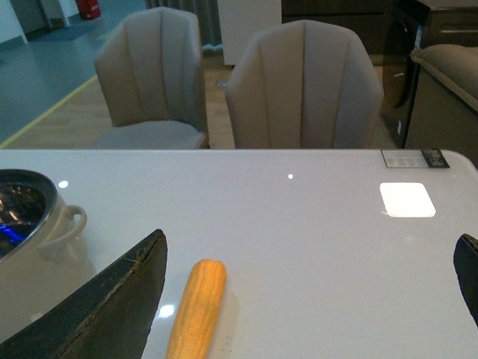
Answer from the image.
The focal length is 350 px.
Euclidean distance to the corn from fingertips: 0.354 m
